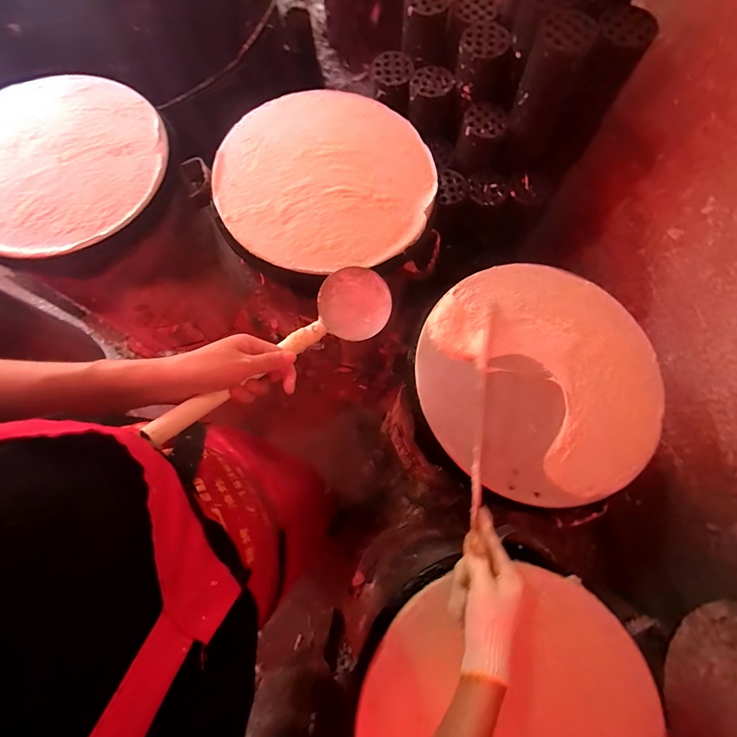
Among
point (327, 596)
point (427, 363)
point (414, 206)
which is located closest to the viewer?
point (427, 363)

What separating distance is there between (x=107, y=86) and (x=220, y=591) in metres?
0.885

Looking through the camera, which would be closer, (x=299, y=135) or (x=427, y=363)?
(x=427, y=363)

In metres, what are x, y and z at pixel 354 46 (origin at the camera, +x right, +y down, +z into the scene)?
(-0.063, -1.431, 1.634)

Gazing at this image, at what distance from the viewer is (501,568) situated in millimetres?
424

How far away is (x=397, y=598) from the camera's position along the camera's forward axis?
49.1cm

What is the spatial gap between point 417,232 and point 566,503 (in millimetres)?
465

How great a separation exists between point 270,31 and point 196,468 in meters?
1.471

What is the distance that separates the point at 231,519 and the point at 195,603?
17.0 centimetres

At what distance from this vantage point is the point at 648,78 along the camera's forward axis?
834 millimetres

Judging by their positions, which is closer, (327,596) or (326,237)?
(326,237)

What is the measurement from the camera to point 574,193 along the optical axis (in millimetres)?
1064

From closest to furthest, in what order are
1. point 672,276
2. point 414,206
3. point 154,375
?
point 154,375 → point 414,206 → point 672,276

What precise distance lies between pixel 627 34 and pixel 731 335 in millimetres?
632

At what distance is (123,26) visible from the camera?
973 mm

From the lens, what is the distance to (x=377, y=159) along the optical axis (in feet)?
2.115

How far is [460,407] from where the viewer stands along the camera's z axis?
1.743ft

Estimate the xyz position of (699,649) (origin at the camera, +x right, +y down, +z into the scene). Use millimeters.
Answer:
(618, 524, 686)

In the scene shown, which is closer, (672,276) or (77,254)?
(77,254)

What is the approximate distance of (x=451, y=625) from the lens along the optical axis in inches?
17.18

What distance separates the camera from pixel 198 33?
3.297ft

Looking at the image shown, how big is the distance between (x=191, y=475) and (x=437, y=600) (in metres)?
0.335

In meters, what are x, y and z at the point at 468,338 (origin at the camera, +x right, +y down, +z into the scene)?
(0.153, -0.047, 0.563)
